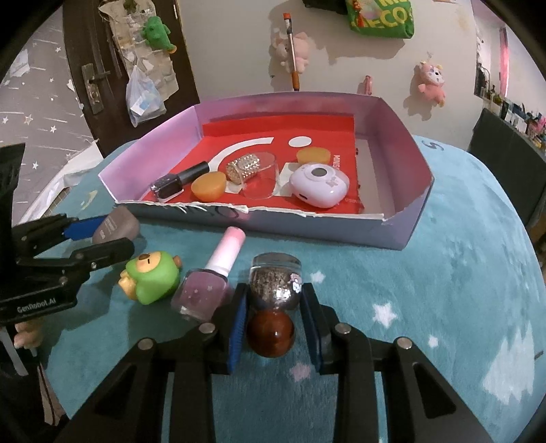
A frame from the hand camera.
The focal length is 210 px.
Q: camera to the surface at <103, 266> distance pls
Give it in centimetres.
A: 11.3
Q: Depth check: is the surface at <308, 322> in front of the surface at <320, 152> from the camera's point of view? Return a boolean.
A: True
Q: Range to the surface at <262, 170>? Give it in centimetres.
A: 18.0
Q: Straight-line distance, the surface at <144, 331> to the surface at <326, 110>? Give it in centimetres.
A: 33.8
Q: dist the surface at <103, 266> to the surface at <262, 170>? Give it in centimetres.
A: 15.4
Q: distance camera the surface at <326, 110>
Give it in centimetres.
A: 25.9
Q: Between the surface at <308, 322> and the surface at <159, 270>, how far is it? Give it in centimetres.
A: 10.1
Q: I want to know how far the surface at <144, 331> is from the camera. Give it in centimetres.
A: 12.4
